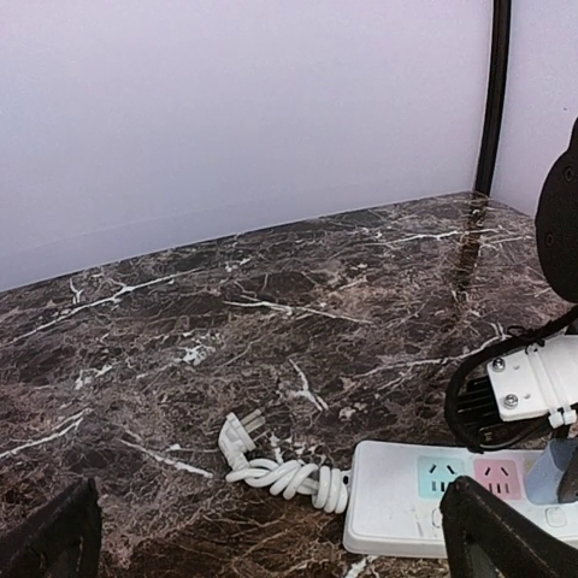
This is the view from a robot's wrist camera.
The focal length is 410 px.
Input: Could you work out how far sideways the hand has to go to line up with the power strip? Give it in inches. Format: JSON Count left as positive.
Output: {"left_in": -3.3}
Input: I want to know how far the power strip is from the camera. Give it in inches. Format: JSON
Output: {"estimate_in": 9.6}
